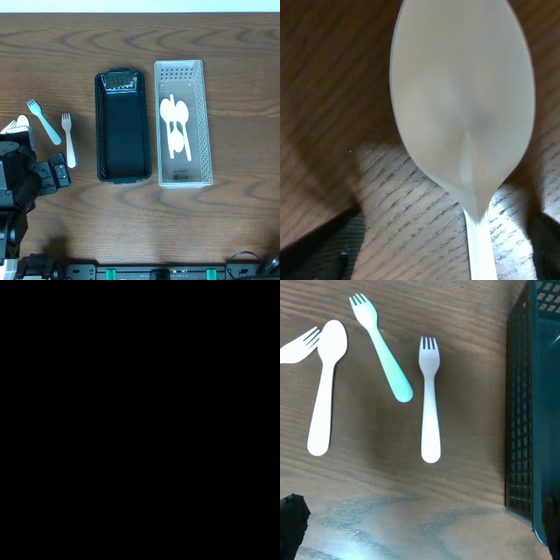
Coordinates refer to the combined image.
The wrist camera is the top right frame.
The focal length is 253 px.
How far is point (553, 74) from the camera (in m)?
0.073
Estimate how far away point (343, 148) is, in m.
0.084
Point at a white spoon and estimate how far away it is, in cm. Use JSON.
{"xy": [462, 101], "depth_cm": 7.4}
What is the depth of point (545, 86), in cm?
7.4
